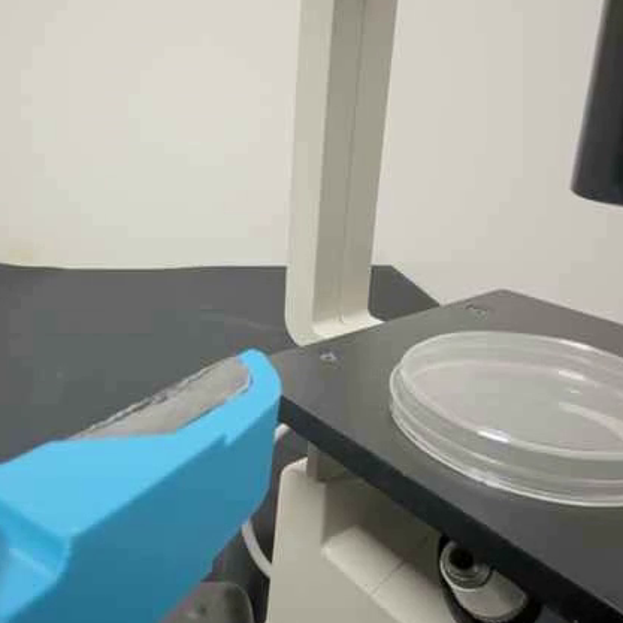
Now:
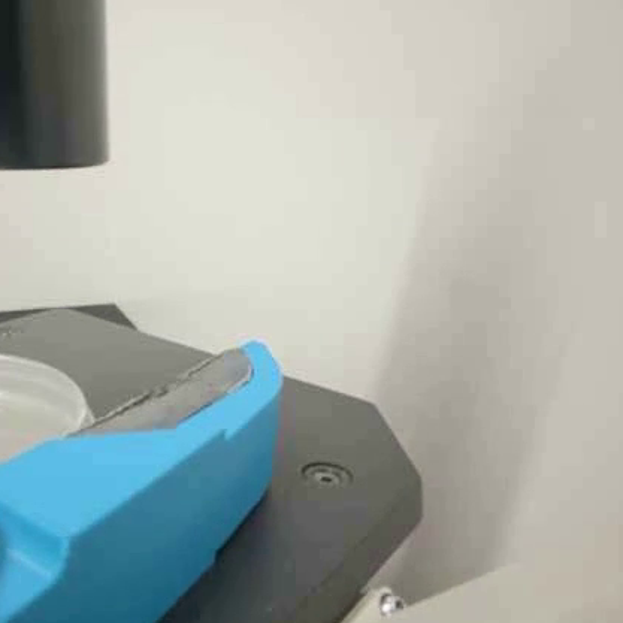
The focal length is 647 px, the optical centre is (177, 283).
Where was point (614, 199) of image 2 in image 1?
out of view
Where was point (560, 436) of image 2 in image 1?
out of view
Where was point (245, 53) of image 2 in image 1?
hidden
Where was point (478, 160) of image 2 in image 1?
out of view
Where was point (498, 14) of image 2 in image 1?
out of view
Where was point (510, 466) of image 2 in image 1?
out of view
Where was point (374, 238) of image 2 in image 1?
out of view
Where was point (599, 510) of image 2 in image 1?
out of view
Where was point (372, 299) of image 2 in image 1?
out of view
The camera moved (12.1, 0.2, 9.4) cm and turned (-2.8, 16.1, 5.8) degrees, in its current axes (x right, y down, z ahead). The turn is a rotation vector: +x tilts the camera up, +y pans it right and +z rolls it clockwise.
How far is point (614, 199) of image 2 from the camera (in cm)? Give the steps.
Same point in image 1: out of view, so can't triangulate
Depth ~ 53.9 cm
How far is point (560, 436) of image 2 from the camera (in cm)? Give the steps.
Same point in image 1: out of view, so can't triangulate
Depth ~ 58.2 cm
